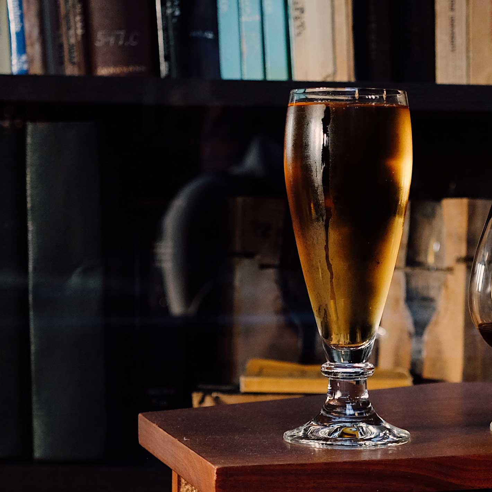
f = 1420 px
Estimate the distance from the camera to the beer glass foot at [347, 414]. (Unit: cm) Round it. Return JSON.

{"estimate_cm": 76}

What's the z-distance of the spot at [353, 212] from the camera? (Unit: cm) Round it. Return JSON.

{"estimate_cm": 75}

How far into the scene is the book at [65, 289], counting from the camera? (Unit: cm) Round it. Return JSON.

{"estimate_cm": 116}

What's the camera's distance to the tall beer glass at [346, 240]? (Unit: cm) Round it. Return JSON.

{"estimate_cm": 75}

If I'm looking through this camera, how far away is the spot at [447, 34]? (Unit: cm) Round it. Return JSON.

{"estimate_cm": 117}

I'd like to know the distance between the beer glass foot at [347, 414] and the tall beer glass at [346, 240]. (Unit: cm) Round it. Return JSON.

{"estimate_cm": 9}

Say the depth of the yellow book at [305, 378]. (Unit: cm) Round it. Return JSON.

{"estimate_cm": 119}

